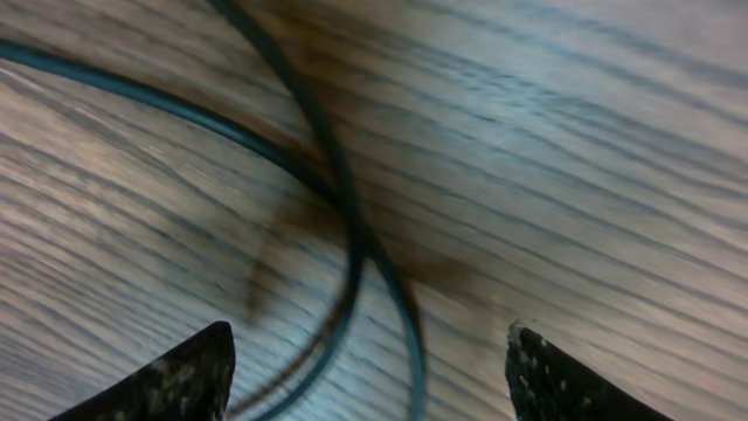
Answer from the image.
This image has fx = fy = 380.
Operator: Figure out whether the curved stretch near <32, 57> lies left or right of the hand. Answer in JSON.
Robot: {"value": "left"}
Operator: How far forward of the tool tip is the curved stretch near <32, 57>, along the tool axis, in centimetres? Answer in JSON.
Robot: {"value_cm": 2.6}
